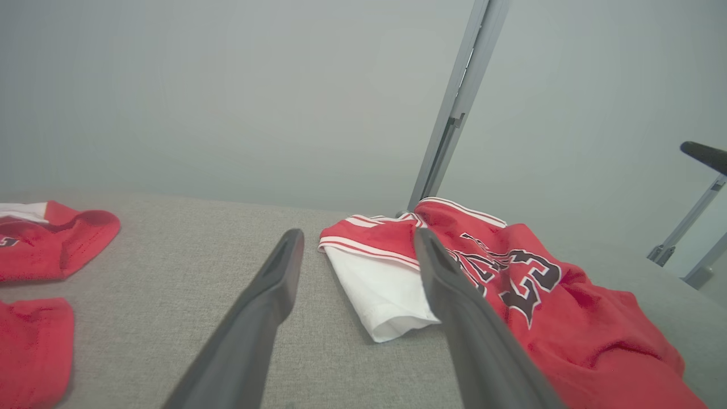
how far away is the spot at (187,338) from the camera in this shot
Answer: It's roughly 184 millimetres from the lens.
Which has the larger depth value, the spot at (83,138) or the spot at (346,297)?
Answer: Probably the spot at (83,138).
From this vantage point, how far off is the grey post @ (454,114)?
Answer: That's 634 millimetres.
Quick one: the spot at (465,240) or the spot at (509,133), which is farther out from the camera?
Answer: It's the spot at (509,133).
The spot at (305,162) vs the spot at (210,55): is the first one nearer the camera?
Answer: No
